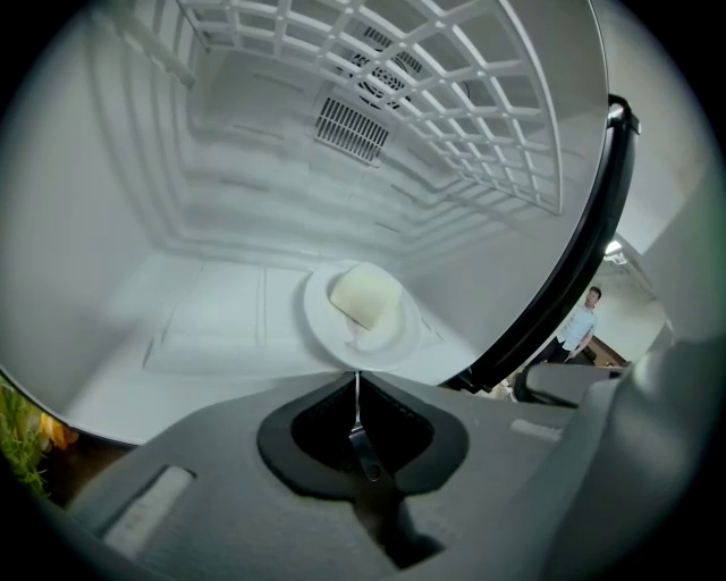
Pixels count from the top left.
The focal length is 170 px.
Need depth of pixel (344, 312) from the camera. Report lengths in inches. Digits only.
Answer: 6.3
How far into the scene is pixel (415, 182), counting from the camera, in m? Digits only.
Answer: 0.232
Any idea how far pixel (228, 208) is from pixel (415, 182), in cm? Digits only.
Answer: 25.7
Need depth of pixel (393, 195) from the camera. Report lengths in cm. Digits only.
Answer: 23.4
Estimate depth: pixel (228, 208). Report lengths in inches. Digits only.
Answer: 6.1
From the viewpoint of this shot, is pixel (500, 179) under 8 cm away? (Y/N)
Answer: N.
